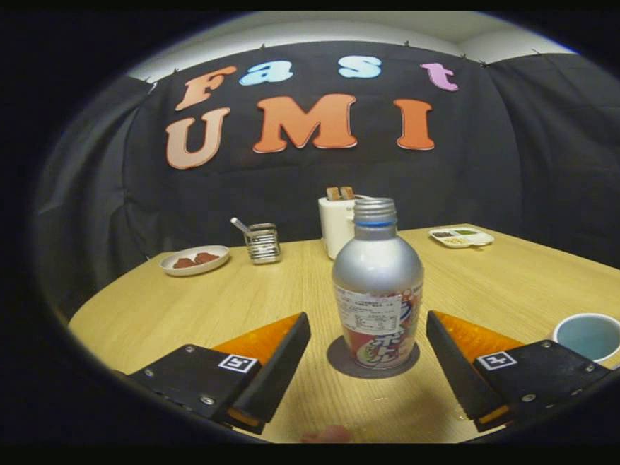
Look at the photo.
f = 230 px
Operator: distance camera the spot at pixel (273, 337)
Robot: 12.6 centimeters
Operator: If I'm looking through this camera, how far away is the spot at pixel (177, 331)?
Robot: 25.8 centimeters
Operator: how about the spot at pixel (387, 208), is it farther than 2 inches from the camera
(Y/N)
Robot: Y
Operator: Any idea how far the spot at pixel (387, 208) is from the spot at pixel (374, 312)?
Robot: 8.2 centimeters
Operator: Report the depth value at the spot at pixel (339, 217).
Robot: 43.3 centimeters
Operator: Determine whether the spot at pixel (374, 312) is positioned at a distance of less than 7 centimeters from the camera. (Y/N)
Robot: N
